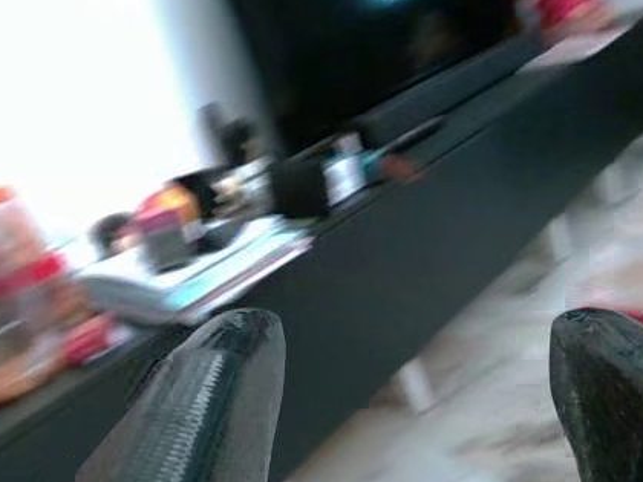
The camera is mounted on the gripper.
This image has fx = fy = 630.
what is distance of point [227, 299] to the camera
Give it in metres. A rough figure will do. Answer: 0.86 m
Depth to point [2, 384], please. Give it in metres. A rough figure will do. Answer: 0.84 m
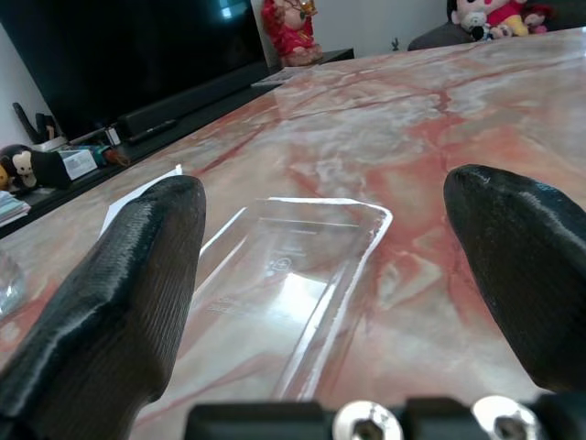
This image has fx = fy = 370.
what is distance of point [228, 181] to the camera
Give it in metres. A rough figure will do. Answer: 0.37 m
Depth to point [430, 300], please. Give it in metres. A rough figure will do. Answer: 0.18 m
